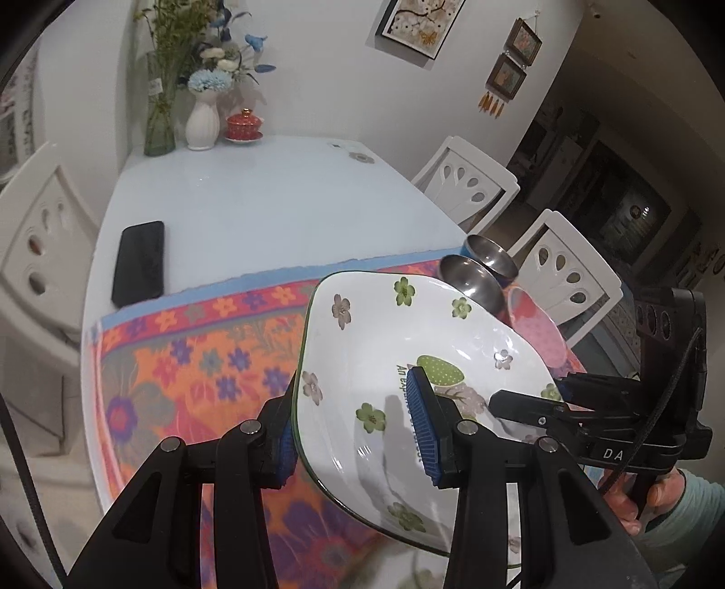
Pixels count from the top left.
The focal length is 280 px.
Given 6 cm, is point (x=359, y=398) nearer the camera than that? no
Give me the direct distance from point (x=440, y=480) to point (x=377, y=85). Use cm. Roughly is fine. 105 cm
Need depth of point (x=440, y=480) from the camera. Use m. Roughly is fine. 0.06 m
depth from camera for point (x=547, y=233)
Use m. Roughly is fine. 0.71 m
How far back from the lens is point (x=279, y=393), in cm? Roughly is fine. 25 cm
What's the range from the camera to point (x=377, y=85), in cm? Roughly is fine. 75 cm
